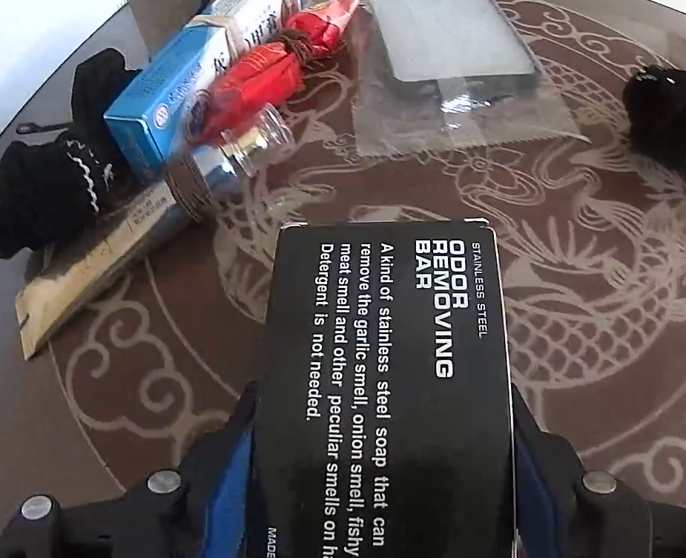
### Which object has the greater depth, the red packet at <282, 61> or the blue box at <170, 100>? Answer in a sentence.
The red packet is the farther one.

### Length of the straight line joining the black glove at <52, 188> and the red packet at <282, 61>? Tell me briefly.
Straight line: 11.0 centimeters.

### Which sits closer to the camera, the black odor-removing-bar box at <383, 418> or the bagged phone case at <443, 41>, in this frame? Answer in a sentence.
The black odor-removing-bar box is nearer the lens.

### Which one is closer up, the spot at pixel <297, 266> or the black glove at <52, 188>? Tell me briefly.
Closer: the spot at pixel <297, 266>

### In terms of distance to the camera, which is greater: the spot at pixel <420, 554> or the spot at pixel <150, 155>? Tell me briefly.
The spot at pixel <150, 155>.

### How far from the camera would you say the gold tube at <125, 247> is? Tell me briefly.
15.6 centimeters.

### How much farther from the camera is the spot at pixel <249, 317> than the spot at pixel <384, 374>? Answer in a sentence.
The gap is 5.0 centimeters.

